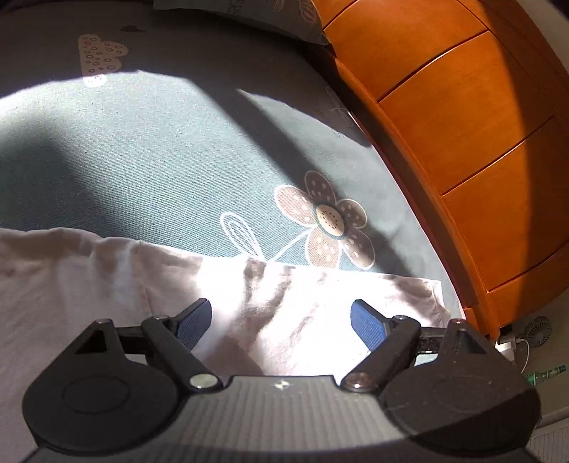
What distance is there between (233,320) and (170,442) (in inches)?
5.70

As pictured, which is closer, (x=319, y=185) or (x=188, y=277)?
(x=188, y=277)

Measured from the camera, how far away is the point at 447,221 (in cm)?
49.2

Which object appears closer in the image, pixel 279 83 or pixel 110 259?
pixel 110 259

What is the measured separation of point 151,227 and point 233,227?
0.074 meters

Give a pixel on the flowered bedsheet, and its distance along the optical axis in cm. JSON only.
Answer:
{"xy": [177, 153], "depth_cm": 22.4}

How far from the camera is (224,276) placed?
0.657 feet

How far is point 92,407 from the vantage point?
4.3 centimetres

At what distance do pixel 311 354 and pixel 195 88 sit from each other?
0.322 meters

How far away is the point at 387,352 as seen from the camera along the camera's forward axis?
0.074 m

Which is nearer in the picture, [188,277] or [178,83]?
[188,277]

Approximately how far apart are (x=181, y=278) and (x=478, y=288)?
0.602 meters

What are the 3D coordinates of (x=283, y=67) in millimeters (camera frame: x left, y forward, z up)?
(-2, 464, 357)

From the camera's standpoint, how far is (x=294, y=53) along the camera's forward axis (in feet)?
1.797

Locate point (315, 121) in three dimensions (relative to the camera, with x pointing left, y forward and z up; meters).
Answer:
(-0.058, 0.425, 0.206)

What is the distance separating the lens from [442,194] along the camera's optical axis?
1.656ft

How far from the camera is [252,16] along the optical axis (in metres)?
0.384

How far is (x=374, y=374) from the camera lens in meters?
0.064
